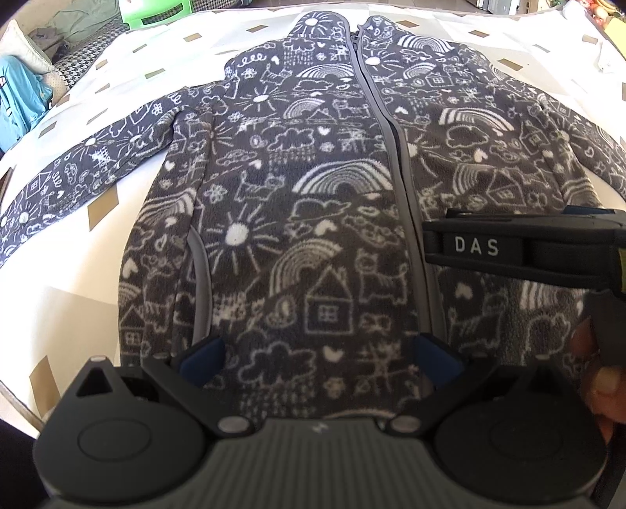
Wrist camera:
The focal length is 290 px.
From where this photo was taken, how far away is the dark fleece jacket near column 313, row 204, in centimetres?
Roughly 18.9 cm.
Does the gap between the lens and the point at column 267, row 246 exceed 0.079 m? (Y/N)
Y
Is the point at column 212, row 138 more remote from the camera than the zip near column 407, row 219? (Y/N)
Y
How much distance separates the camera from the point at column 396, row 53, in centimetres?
It's about 26.8 cm away.
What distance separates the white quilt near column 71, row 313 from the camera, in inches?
The camera is 6.9 in from the white quilt near column 71, row 313.
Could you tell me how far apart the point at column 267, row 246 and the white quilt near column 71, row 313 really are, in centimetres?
18.4 cm
